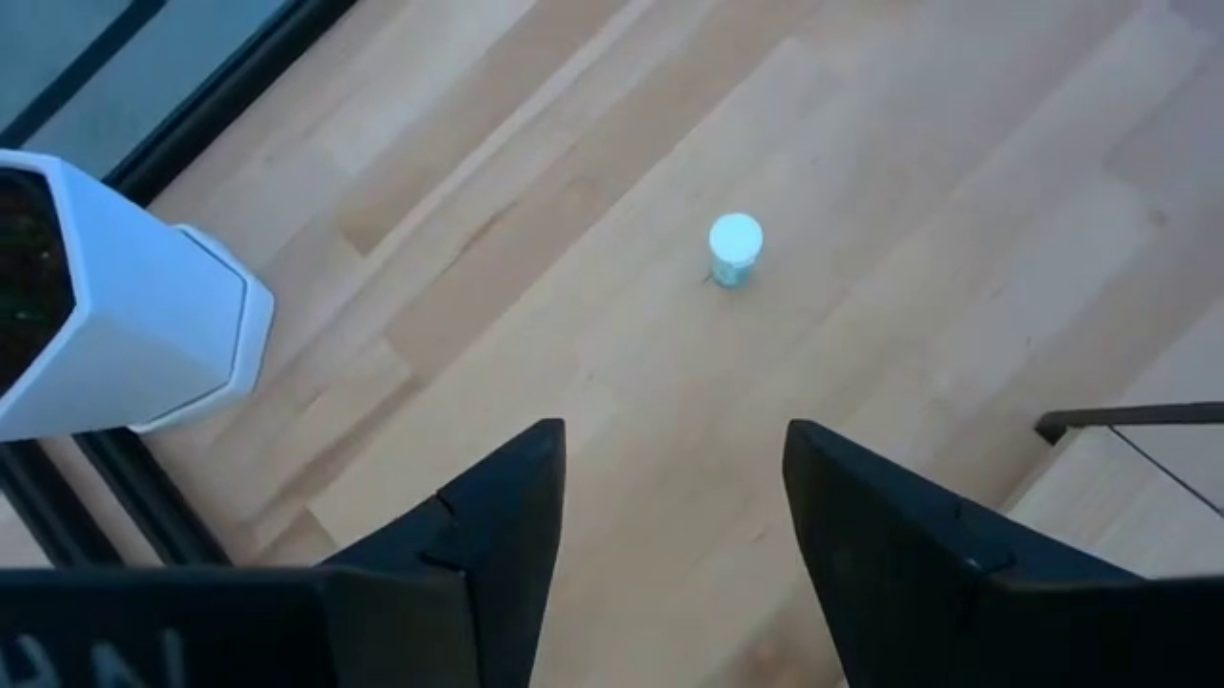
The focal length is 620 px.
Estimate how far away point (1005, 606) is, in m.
0.055
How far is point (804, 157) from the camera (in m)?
0.379
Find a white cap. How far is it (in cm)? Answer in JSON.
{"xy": [737, 237], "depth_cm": 31.5}
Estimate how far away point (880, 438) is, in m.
0.351
